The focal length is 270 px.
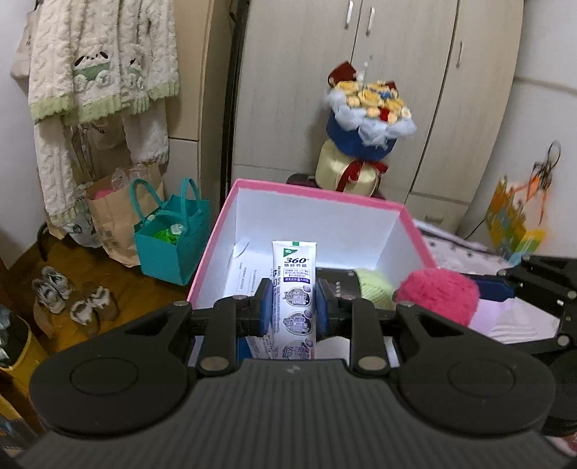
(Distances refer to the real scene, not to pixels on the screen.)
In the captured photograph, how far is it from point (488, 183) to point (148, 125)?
4.685 feet

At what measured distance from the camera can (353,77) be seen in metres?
0.654

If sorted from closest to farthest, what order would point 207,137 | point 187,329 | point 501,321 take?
point 187,329 → point 501,321 → point 207,137

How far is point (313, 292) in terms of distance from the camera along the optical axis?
14.5 centimetres

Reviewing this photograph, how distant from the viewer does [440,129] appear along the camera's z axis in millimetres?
864

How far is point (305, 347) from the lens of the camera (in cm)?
12.4

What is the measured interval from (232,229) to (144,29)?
82.3cm

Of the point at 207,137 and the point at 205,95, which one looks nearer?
the point at 205,95

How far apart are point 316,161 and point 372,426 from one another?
3.149 feet

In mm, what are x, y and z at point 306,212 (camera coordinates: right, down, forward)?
(18, -12, 319)

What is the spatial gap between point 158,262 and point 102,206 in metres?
0.285

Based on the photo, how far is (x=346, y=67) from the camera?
0.654 metres

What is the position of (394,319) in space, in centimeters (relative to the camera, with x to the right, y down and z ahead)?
(3.9, 3.7, 9.2)

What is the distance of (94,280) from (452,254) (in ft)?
4.349

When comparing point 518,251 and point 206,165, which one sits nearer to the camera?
point 518,251

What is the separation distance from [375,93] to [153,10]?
0.756 m

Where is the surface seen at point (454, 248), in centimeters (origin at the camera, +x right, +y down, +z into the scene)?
(32.5, 5.2, 46.6)

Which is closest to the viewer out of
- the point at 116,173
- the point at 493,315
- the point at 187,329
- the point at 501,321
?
the point at 187,329

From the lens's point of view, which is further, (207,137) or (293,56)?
(207,137)

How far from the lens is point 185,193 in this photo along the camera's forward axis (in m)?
0.809

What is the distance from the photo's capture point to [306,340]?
128mm

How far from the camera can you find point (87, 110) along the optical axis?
0.530 meters

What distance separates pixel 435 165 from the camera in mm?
948
